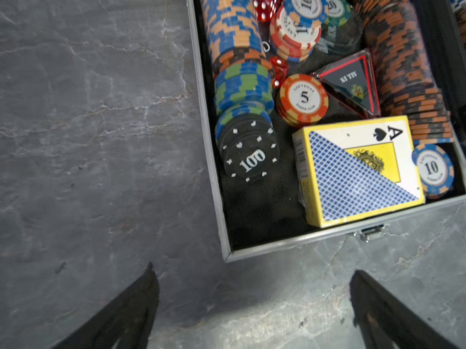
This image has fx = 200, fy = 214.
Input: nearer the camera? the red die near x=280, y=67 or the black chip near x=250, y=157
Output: The black chip.
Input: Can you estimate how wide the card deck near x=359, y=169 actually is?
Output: 9.1 centimetres.
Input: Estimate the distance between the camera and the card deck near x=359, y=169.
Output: 13.9 centimetres.
